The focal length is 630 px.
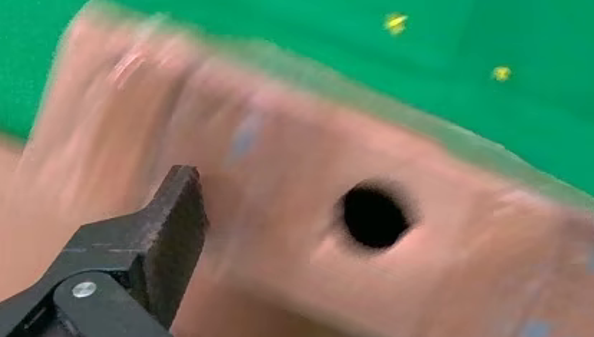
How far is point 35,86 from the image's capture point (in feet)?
1.28

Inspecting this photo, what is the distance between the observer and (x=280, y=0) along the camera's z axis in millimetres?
382

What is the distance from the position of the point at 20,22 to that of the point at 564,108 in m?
0.34

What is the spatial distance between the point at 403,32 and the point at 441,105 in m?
0.05

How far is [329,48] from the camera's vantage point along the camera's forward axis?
1.270ft

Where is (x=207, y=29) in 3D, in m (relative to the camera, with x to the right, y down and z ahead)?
(-0.053, -0.084, 0.385)

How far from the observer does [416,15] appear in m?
0.38

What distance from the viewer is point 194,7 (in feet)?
1.25

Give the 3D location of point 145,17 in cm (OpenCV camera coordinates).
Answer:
(-8.9, -9.0, 38.3)

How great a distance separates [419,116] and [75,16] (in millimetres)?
215

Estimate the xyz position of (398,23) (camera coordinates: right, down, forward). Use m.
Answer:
(0.064, -0.091, 0.383)

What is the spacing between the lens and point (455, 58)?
15.21 inches

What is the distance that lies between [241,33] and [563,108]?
0.21 m

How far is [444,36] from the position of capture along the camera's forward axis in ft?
1.26

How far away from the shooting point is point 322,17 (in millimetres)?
383

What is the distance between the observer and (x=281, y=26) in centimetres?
38.5

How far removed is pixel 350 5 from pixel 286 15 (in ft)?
0.13

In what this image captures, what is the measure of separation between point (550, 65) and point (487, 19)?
0.05m
